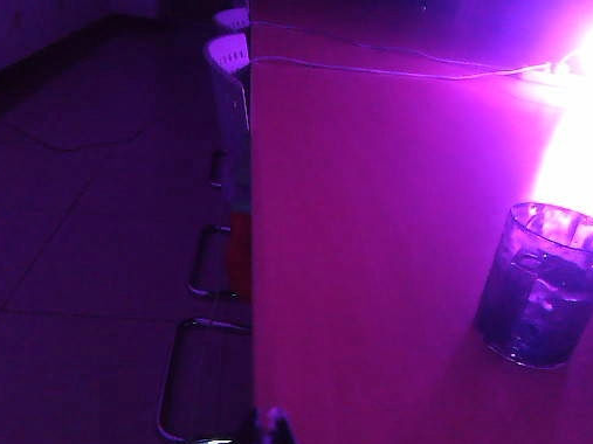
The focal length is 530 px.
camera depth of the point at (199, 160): 2.76 m.
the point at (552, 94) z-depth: 1.39 m.
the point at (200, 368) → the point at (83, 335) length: 0.35 m.
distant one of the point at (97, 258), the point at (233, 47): The point at (97, 258).
